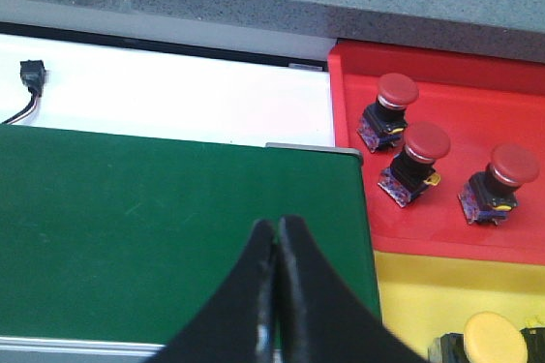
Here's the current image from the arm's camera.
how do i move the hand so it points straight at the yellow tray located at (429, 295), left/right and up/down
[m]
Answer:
It needs 0.117 meters to the right and 0.188 meters down.
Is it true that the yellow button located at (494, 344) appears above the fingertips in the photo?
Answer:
No.
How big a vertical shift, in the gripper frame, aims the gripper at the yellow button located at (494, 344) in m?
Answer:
Should be 0.149 meters down.
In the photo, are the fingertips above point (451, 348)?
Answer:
Yes.
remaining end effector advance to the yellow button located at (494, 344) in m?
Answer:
The yellow button located at (494, 344) is 0.123 meters ahead.
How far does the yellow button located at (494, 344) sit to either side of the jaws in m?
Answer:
Something like 0.125 meters to the right.
